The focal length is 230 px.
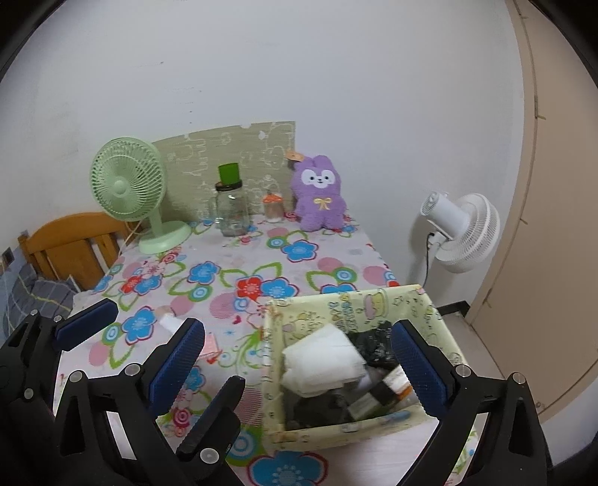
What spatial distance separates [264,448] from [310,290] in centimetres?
27.9

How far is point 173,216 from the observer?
686 millimetres

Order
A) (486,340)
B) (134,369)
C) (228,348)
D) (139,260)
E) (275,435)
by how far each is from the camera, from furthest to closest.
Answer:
(486,340), (139,260), (228,348), (275,435), (134,369)

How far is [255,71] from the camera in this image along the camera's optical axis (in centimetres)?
48.0

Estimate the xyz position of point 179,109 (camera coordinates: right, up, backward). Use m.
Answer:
(-0.341, 0.427, -0.506)

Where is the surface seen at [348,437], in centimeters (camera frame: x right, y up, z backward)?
(3.9, -13.8, -13.2)

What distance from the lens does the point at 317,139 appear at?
2.015 ft

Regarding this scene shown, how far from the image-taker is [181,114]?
0.517m

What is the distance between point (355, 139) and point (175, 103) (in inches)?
21.86

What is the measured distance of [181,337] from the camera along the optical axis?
3.48 inches

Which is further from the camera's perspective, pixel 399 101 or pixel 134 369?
pixel 399 101

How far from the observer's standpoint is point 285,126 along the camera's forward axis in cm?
58.4

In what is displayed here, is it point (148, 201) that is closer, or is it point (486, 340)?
point (148, 201)

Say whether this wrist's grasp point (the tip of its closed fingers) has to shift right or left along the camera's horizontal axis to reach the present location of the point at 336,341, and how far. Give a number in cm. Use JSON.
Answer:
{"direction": "right", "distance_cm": 4.1}

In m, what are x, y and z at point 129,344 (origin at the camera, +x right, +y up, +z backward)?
(-0.291, -0.153, -0.299)

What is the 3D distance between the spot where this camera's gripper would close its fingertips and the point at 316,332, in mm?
140

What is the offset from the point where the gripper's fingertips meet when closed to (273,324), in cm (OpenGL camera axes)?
(-2.6, -3.7, -11.1)

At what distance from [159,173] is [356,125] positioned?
558 mm

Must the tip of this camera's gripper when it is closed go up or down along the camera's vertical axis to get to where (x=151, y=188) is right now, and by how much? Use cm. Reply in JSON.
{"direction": "up", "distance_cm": 19.0}

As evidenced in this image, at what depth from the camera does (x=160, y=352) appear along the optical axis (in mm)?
76

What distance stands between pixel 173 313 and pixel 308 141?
0.565m

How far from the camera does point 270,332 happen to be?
220 millimetres

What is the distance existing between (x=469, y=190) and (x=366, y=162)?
0.511 metres

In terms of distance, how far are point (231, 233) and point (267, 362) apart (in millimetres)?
452

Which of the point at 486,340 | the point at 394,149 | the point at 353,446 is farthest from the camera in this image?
the point at 486,340

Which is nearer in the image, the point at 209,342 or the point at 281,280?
the point at 209,342

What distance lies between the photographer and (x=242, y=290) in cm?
42.0
